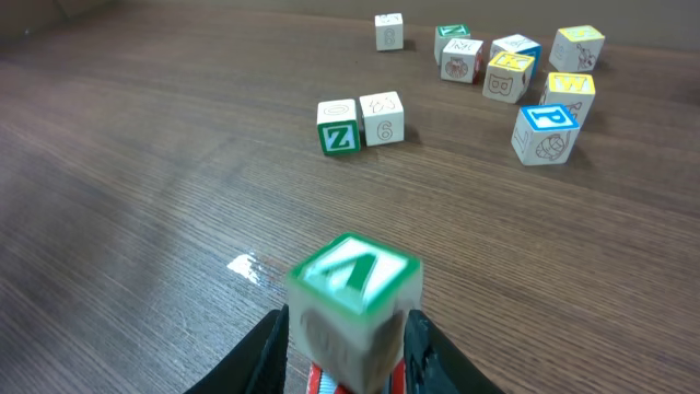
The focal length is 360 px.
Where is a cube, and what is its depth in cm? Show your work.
Position in the image: (545, 132)
Edge pixels: (545, 105), (545, 163)
Size in pixels = 163 − 105 = 58 px
Physical size ≈ 4.0 cm
Depth = focal length × physical size ÷ size in pixels = 360 × 4.0 ÷ 58 = 24.8 cm
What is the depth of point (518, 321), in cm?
17.5
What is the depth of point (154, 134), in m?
0.34
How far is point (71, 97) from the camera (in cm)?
41.9
